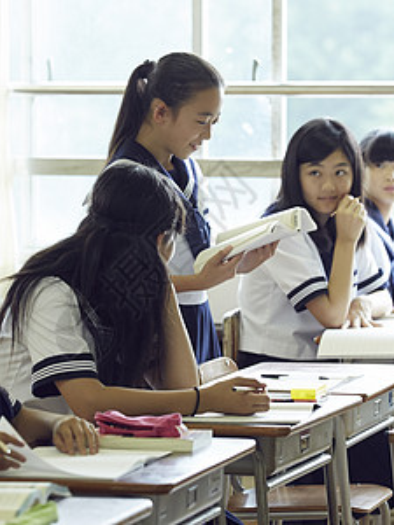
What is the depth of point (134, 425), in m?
3.619
